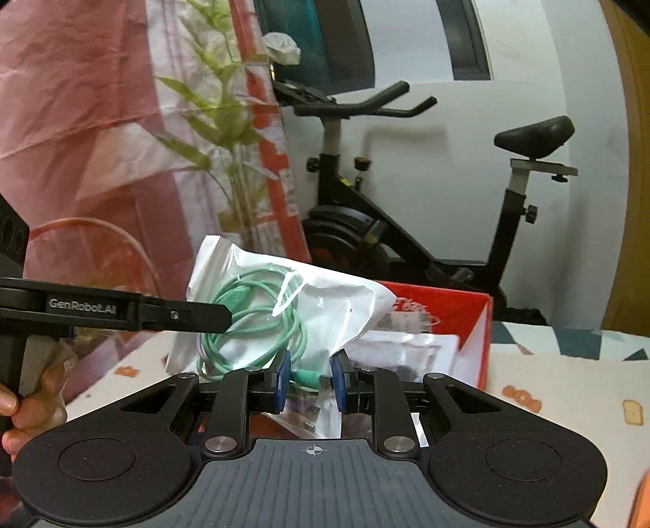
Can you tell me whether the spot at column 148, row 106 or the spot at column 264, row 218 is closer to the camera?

spot at column 148, row 106

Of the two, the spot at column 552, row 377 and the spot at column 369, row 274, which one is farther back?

spot at column 369, row 274

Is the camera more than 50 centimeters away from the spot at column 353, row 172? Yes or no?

Yes.

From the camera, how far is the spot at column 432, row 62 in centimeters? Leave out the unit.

88.5

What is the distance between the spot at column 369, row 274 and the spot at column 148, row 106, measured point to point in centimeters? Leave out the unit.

81.3

